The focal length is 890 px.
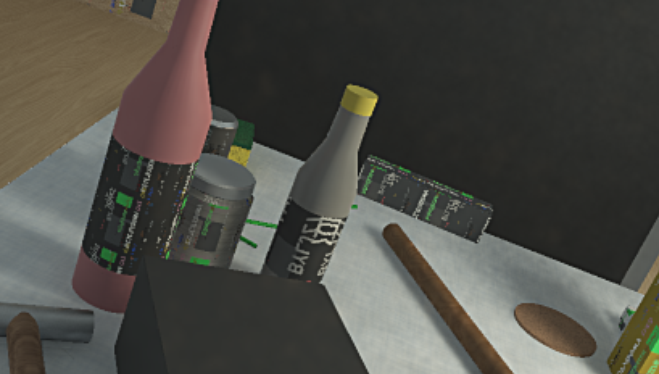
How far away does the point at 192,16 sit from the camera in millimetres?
695

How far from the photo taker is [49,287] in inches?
30.28

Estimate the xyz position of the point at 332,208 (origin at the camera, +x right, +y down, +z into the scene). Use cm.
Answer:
(0.3, 2.0, 82.3)

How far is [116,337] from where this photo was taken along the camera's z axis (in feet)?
2.423

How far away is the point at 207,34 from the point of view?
709 mm

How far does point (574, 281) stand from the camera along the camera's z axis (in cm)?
122.8

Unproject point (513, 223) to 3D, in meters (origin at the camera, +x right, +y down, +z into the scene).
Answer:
(0.310, 0.062, 1.516)

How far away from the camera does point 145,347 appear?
0.628 metres

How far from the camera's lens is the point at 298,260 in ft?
2.760

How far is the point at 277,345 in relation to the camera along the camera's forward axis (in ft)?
2.104

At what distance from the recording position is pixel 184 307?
0.644m
